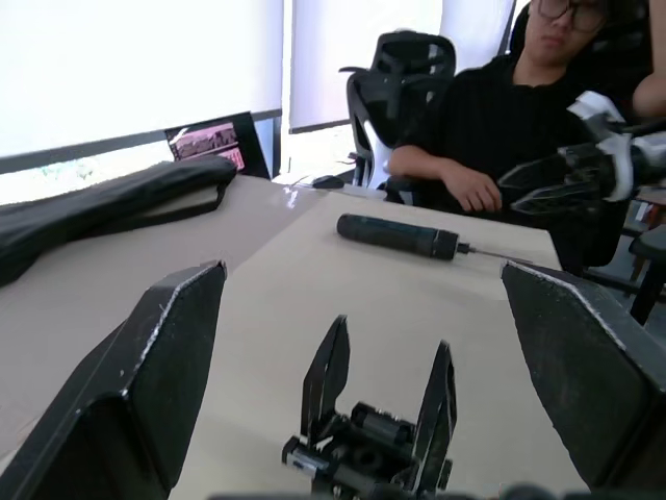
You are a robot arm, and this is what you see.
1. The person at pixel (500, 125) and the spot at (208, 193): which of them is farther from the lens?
The person at pixel (500, 125).
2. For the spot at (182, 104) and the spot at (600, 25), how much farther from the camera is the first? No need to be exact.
About 284mm.
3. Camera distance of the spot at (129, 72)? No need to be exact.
About 946mm.
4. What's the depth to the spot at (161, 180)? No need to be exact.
About 647mm.
